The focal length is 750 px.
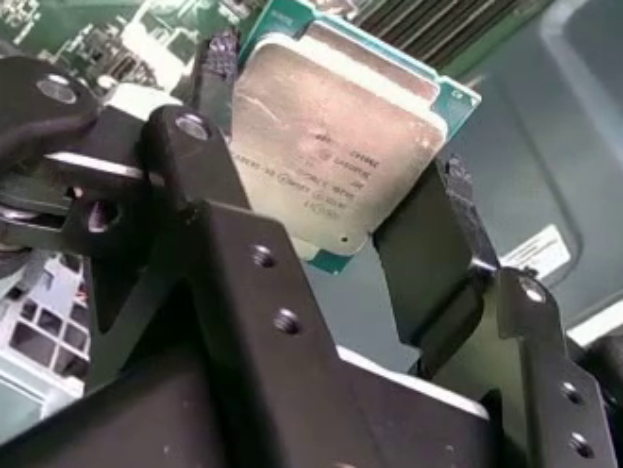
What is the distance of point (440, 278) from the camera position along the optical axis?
13.9cm

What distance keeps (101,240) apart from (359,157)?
0.060 m

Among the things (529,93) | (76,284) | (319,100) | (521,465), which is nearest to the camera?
(521,465)

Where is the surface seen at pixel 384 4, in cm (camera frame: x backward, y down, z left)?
(-28.5, -8.9, -2.8)

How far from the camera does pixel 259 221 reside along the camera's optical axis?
9.7 centimetres

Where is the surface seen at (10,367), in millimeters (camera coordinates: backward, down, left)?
(-297, 53, 120)

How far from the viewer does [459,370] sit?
12.0 cm

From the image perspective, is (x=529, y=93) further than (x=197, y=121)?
Yes

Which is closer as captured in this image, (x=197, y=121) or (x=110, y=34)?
(x=197, y=121)

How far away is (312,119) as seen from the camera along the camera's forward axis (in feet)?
0.486

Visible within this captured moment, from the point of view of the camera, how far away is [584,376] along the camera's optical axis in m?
0.109

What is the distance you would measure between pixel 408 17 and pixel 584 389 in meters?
0.211

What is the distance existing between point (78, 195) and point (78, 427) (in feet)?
0.166

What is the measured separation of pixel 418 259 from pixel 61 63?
209mm

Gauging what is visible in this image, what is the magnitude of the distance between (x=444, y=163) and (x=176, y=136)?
65 millimetres

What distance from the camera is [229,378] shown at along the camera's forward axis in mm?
77

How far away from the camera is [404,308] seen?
0.146 m

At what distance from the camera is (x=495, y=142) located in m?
0.271

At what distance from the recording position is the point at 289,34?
0.147 metres

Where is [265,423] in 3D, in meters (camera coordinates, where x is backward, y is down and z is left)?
(-0.070, 0.017, 0.004)

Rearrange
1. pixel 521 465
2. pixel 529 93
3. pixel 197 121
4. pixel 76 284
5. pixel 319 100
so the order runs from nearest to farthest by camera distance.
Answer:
1. pixel 521 465
2. pixel 197 121
3. pixel 319 100
4. pixel 529 93
5. pixel 76 284

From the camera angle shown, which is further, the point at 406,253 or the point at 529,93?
the point at 529,93

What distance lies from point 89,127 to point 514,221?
0.543ft
